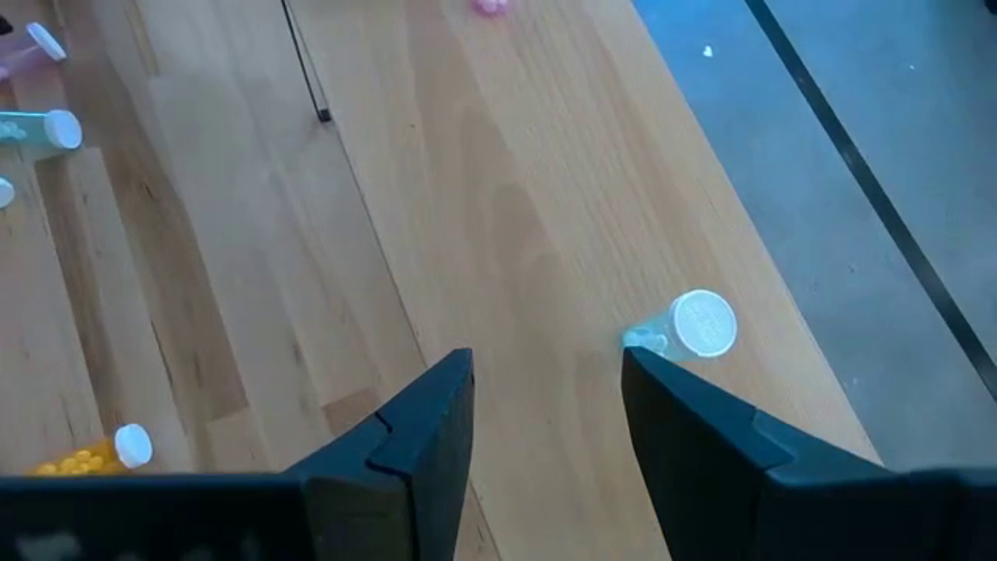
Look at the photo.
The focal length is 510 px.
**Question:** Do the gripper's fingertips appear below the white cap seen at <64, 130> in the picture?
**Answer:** yes

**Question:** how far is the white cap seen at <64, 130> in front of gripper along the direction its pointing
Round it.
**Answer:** 29 centimeters

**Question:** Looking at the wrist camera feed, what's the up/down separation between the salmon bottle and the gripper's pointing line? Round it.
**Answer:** down by 16 centimeters

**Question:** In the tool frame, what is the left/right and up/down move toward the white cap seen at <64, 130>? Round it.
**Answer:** left by 34 centimeters / up by 3 centimeters

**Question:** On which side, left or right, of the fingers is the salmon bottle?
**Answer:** left

